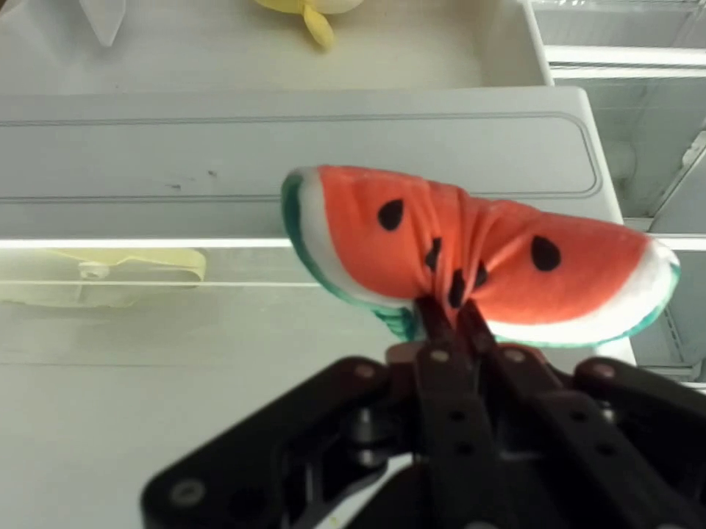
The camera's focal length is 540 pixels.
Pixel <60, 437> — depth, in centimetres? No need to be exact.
roughly 33 centimetres

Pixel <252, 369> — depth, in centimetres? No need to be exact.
roughly 34 centimetres

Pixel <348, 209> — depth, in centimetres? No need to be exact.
roughly 16 centimetres

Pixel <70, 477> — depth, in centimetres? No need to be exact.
roughly 32 centimetres

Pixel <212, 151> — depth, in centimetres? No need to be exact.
roughly 24 centimetres

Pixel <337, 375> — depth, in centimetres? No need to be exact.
roughly 12 centimetres

